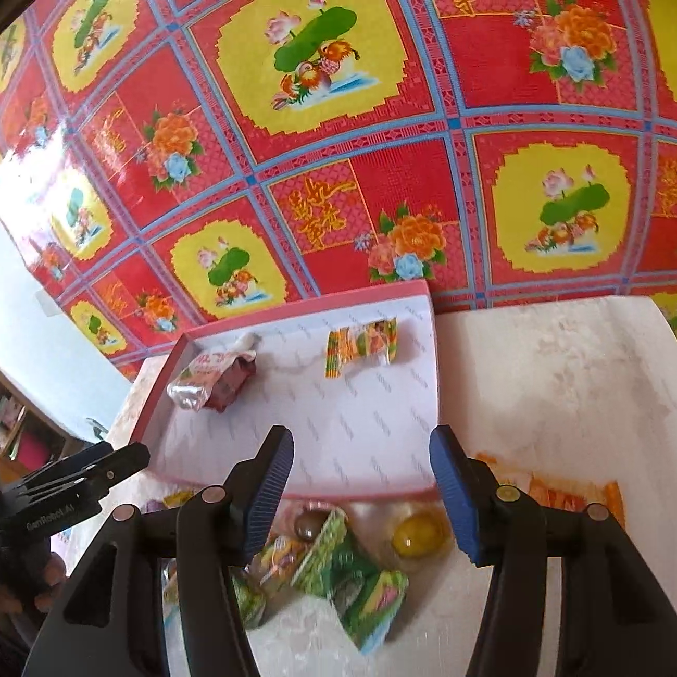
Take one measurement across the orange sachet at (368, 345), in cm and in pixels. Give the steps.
Actual size ~ 5.5 cm
Edges: (326, 355), (396, 340)
Apparent size = sqrt((396 - 326)**2 + (355 - 340)**2) = 72 px
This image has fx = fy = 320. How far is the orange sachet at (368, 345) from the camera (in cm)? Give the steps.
Distance from the camera = focal length * actual size / apparent size = 320 * 5.5 / 72 = 24.4 cm
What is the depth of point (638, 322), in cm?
19.0
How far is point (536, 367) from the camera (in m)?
0.203
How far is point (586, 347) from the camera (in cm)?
19.6
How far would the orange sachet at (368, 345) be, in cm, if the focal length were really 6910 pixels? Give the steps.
Distance from the camera = focal length * actual size / apparent size = 6910 * 5.5 / 72 = 527.8 cm
